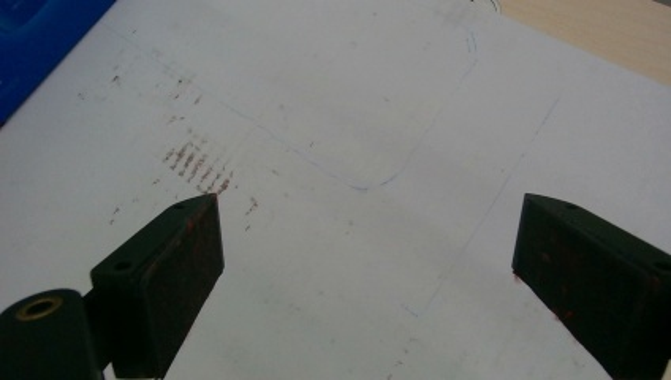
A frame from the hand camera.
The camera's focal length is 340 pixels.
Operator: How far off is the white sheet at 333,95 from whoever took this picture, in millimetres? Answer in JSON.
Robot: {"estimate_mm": 339}
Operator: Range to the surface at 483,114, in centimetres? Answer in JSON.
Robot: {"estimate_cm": 31.1}
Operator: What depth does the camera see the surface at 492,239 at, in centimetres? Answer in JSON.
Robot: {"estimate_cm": 28.0}
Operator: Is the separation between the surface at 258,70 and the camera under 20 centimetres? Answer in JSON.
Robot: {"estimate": false}
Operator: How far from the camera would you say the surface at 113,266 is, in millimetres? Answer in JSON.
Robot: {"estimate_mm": 61}
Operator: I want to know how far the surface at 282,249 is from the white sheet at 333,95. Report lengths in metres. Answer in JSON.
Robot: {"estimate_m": 0.156}
